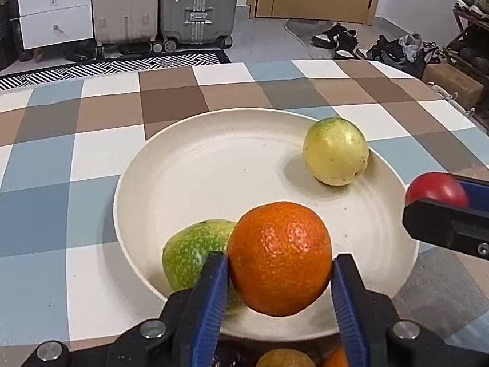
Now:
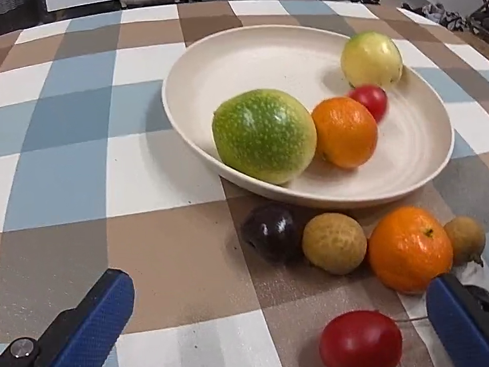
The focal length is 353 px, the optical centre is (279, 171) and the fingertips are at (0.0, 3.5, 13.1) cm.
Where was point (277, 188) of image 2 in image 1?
[226, 331]
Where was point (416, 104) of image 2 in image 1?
[382, 195]
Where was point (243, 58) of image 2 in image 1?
[202, 150]
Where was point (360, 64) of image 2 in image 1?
[322, 158]
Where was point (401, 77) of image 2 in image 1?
[367, 166]
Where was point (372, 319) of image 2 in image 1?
out of view
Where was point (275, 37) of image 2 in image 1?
[235, 121]
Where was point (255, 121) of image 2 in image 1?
[202, 262]
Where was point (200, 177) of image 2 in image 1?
[156, 300]
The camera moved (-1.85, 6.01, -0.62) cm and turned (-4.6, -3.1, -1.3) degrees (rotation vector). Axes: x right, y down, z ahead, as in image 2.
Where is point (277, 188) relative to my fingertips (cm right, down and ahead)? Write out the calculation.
Match in image 1: (226, 331)
Lens distortion: too large to triangulate
Depth ≈ 18.4 cm
Right of the camera = (x − centre x) × depth ÷ focal length = (277 − 279) × 18.4 ÷ 353 = -0.1 cm
Down from the camera = (y − centre y) × depth ÷ focal length = (188 − 171) × 18.4 ÷ 353 = 0.9 cm
Offset = (right, down, depth) − fingertips = (-0.1, 0.9, 18.4) − (0.0, 3.5, 13.1) = (-0.1, -2.6, 5.3) cm
Would the fingertips close on that exact spot? no
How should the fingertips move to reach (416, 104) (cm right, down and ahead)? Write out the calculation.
Match in image 1: (382, 195)
Lens distortion: too large to triangulate
Depth ≈ 29.9 cm
Right of the camera ≈ 12.4 cm
Down from the camera ≈ -6.0 cm
Offset = (right, down, depth) − fingertips = (12.4, -6.0, 29.9) − (0.0, 3.5, 13.1) = (12.4, -9.5, 16.8) cm
Would the fingertips close on that exact spot? no
